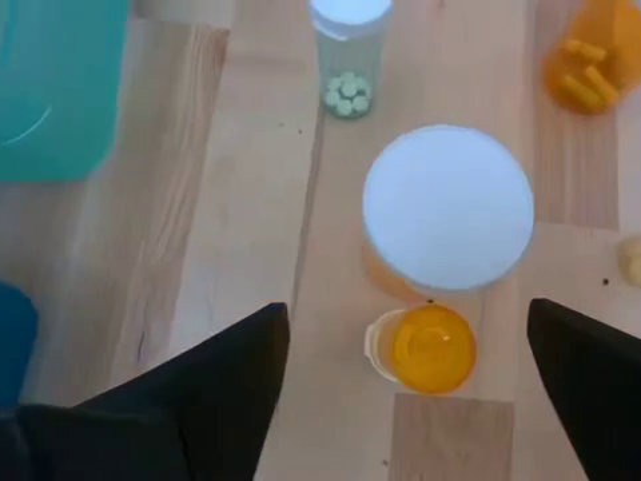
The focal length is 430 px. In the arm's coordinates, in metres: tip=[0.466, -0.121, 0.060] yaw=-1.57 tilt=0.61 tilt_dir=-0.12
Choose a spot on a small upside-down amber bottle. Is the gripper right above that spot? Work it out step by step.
Small upside-down amber bottle: at (429, 349)
Where the gripper would land: (405, 320)
Gap right in the picture ≈ 0.006 m
Gap up in the picture ≈ -0.007 m
Picture right, in the arm's axes = (cos(yaw), sin(yaw)) = (cos(-1.57), sin(-1.57)) = (0.001, -1.000)
Picture up, in the arm's axes = (-sin(yaw), cos(yaw)) = (1.000, 0.001)
Move = gap right × picture right + gap up × picture up = 0.006 × (0.001, -1.000) + (-0.007) × (1.000, 0.001) = (-0.007, -0.006) m
Goal = tip + move = (0.466, -0.121) + (-0.007, -0.006) = (0.459, -0.127) m
Length of the move = √((-0.007)² + (-0.006)²) = 0.009 m
Lined up (within 0.02 m)? 0.009 < 0.02, so yes
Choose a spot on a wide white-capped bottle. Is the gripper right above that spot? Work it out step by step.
Wide white-capped bottle: at (449, 210)
Where the gripper would land: (405, 320)
Gap right in the picture ≈ 0.011 m
Gap up in the picture ≈ 0.028 m
Picture right, in the arm's axes = (cos(yaw), sin(yaw)) = (cos(-1.57), sin(-1.57)) = (0.001, -1.000)
Picture up, in the arm's axes = (-sin(yaw), cos(yaw)) = (1.000, 0.001)
Move = gap right × picture right + gap up × picture up = 0.011 × (0.001, -1.000) + 0.028 × (1.000, 0.001) = (0.028, -0.011) m
Goal = tip + move = (0.466, -0.121) + (0.028, -0.011) = (0.494, -0.132) m
Length of the move = √(0.028² + (-0.011)²) = 0.030 m
Lined up (within 0.02 m)? 0.030 ≥ 0.02, so no
